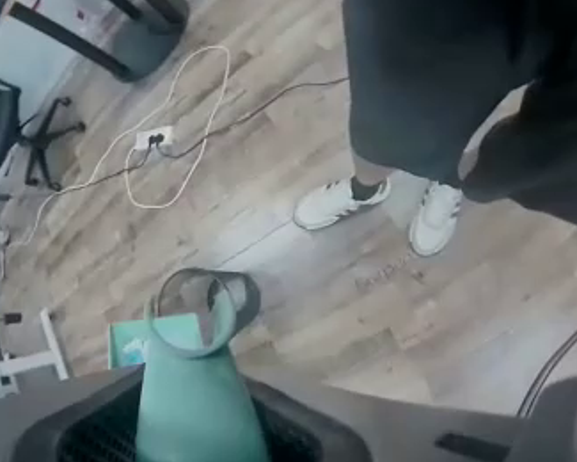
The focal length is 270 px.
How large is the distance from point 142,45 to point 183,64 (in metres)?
0.362

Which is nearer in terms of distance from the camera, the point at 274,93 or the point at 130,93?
the point at 274,93

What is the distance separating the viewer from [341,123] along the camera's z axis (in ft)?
2.784

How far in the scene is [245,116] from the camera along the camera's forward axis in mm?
922

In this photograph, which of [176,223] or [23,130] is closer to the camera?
[176,223]

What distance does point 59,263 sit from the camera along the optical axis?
3.639 feet

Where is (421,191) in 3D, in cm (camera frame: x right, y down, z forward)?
(38.0, -10.9, 78.8)

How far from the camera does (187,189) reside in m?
0.949

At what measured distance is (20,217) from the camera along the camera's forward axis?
4.176ft

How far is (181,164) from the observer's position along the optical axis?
0.965 metres

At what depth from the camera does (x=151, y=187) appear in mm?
990

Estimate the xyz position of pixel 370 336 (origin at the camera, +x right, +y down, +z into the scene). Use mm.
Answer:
(245, 295, 782)

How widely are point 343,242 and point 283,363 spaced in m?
0.413

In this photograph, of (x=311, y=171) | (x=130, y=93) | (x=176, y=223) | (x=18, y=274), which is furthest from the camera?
(x=18, y=274)

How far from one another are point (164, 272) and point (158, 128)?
621mm

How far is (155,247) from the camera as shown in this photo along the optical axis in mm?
963

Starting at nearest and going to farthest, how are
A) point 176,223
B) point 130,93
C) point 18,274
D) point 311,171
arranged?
point 311,171, point 176,223, point 130,93, point 18,274

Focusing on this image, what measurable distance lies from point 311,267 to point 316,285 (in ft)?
0.179

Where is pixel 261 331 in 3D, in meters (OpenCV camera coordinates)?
(-0.073, 0.323, 0.847)

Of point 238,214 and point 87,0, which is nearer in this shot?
point 238,214

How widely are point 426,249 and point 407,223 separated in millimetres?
96

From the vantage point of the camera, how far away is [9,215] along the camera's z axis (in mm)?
1323

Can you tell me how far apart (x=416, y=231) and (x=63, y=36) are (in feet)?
4.950
